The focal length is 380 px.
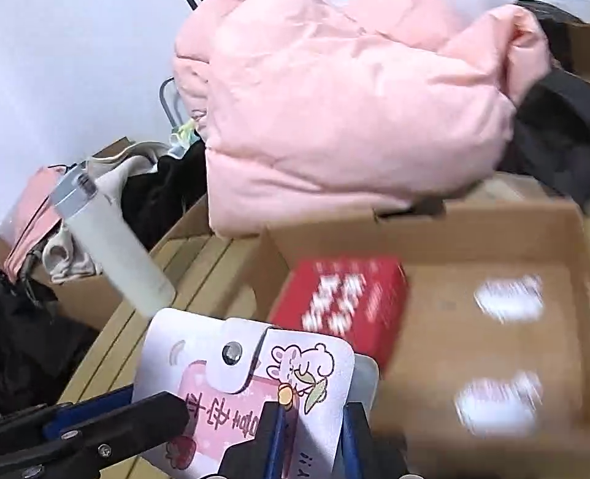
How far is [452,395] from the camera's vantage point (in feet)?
0.784

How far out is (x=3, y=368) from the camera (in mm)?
629

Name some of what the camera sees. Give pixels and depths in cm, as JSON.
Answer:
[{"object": "box", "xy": [350, 292], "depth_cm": 31.7}, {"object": "brown cardboard tray", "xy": [583, 329], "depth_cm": 21.9}]

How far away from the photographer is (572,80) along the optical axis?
12.09 inches

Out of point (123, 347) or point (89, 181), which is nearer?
point (89, 181)

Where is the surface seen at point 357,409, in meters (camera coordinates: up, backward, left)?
(-0.050, -0.103, -0.018)

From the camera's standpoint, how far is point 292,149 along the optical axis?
0.407 metres

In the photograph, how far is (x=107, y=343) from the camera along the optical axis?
0.486m

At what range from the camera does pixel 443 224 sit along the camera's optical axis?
314 mm

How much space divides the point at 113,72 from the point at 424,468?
1297mm

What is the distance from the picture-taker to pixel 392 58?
0.377 meters

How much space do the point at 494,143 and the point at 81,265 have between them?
79.7 cm

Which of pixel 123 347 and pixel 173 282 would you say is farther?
pixel 173 282

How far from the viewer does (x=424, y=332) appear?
29.3 cm

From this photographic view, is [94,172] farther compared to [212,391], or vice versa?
[94,172]

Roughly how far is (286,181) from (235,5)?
35.4 centimetres

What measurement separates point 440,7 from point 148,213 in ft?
2.205

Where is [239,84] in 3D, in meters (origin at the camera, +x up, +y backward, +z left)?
(0.186, -0.420, 0.066)
